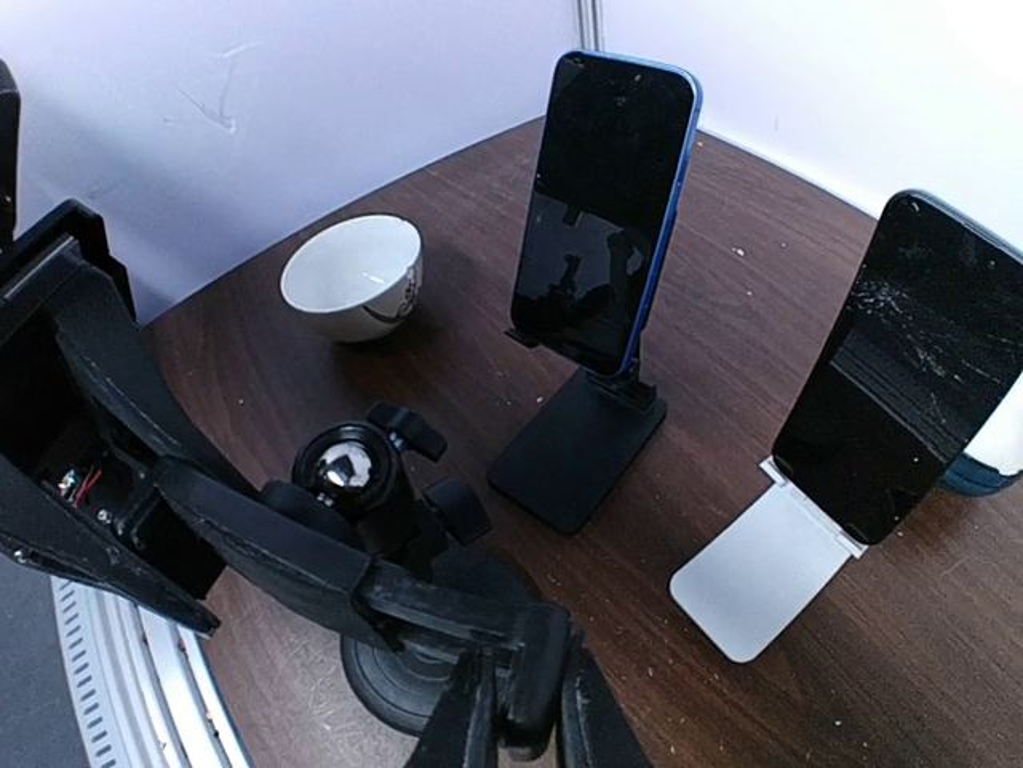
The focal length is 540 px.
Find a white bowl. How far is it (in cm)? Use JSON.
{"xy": [354, 280], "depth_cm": 44.7}
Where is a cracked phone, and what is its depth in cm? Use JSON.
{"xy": [619, 128], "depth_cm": 21.0}
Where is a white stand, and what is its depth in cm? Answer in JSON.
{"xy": [769, 564], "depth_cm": 27.5}
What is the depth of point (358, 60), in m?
0.537
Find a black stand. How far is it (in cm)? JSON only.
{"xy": [560, 468], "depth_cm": 33.3}
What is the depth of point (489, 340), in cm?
41.8
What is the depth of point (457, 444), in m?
0.361
